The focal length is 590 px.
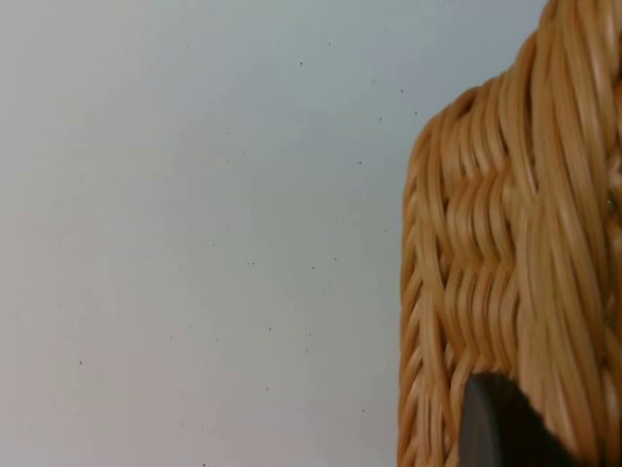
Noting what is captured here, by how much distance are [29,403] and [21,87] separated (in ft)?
0.41

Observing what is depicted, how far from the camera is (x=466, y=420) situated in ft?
0.38

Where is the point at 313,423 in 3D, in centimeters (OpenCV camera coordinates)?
(-0.1, 8.3, 27.7)

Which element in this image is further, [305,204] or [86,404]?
[305,204]

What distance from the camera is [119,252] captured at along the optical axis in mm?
252

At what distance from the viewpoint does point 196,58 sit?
28.4 centimetres

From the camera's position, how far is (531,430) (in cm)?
9.3

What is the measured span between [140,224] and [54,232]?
0.03 metres

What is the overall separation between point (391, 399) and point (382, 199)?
10.3 centimetres

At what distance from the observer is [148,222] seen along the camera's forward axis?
0.851ft

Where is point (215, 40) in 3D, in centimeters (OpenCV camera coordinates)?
(-4.8, -9.9, 29.1)

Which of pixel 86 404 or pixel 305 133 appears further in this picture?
pixel 305 133

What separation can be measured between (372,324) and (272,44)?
5.95 inches

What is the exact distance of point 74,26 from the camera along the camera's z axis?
26.1 centimetres

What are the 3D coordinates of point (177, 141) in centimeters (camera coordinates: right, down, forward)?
(-6.3, -4.7, 27.2)

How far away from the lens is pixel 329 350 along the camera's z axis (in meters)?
0.29

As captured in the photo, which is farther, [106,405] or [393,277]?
[393,277]

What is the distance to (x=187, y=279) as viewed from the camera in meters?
0.26

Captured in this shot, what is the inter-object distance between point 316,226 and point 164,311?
85mm

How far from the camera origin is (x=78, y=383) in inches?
9.29

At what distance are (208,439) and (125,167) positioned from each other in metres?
0.12
